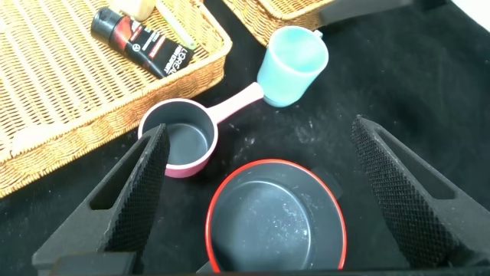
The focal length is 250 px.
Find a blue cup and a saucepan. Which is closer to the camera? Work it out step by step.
Blue cup: pixel (295, 62), depth: about 35.4 cm
Saucepan: pixel (276, 225), depth: about 31.1 cm
Comparison: 31.1 < 35.4
Closer: saucepan
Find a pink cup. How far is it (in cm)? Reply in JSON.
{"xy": [191, 119], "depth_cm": 32.7}
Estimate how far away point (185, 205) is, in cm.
29.9
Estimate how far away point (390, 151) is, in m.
0.097
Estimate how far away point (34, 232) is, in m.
0.260
